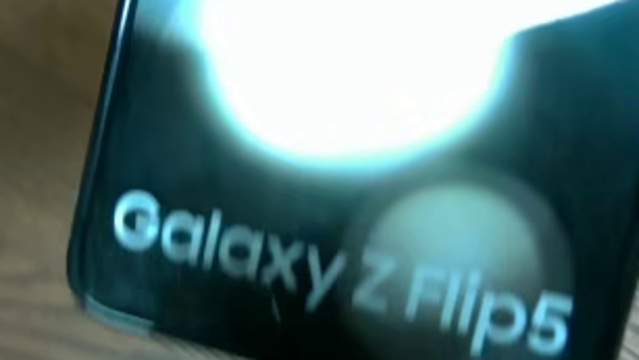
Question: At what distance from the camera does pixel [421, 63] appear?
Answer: 83 mm

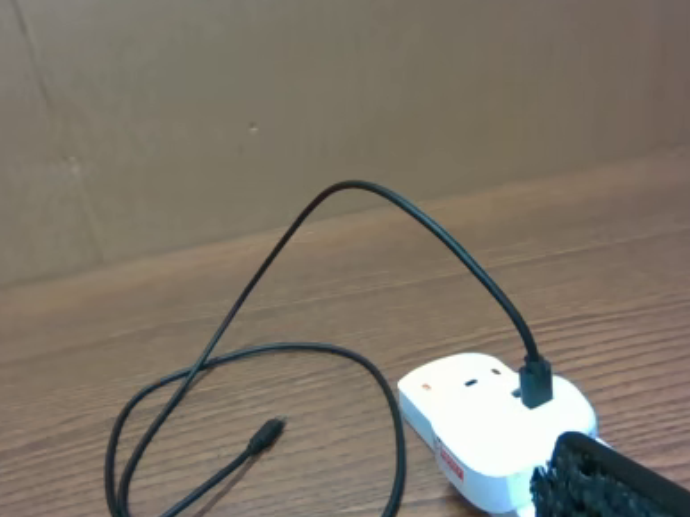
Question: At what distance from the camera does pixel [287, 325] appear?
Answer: 462 mm

